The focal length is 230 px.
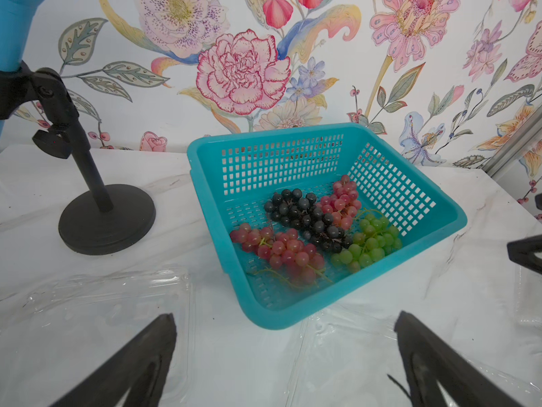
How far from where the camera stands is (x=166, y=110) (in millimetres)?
416

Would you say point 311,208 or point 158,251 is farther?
point 311,208

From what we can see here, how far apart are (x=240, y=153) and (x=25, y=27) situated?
22.7 cm

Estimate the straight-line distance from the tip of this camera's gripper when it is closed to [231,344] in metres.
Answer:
0.20

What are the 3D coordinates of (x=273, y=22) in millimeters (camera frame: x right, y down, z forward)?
(5, -259, 343)

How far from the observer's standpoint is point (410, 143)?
0.55m

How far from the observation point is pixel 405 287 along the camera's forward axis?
34.4 centimetres

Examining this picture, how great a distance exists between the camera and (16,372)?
0.23 meters

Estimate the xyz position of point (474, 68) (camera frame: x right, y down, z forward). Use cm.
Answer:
(42.0, -26.1, 43.3)

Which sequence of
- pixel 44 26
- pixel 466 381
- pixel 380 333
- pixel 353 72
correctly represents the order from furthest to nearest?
pixel 353 72, pixel 44 26, pixel 380 333, pixel 466 381

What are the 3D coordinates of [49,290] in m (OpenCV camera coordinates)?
(-0.248, 0.092, 0.277)

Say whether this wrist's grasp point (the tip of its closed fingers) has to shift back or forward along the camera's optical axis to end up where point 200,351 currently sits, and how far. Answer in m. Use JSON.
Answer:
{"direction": "forward", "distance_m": 0.162}

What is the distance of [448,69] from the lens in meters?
0.43

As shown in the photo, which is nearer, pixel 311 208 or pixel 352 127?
pixel 311 208

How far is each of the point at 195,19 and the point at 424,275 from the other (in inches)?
20.12

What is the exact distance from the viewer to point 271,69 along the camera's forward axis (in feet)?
1.27

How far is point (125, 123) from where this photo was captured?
42.3 centimetres

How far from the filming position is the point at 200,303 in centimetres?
28.9

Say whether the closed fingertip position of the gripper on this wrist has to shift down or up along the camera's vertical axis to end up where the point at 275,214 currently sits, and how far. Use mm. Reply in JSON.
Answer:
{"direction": "up", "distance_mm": 31}

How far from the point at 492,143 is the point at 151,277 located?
86.0cm

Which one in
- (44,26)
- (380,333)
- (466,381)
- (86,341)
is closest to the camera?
(466,381)

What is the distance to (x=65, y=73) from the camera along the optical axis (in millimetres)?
358

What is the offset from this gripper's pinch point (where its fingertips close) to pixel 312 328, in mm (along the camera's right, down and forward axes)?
(47, 98, 191)

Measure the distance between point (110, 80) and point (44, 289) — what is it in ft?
0.94

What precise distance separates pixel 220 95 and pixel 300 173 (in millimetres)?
196

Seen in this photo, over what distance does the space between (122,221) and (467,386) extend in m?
0.37
